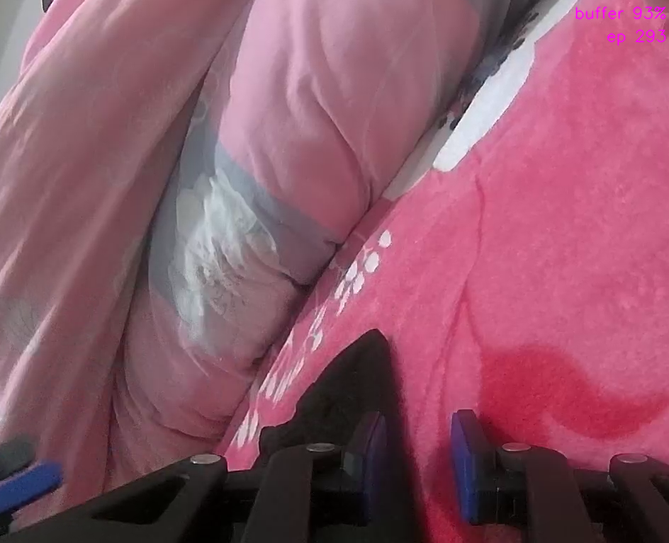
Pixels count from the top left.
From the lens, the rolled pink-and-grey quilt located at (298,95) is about 336 millimeters away.
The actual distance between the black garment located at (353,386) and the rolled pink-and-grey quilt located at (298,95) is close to 208 millimeters.
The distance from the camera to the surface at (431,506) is 136 millimeters.
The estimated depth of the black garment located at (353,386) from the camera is 207 millimeters.
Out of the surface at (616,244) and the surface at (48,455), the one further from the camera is the surface at (48,455).
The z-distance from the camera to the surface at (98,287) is 405 millimeters.
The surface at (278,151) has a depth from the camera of 349 millimeters.
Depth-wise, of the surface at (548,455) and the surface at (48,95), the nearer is the surface at (548,455).
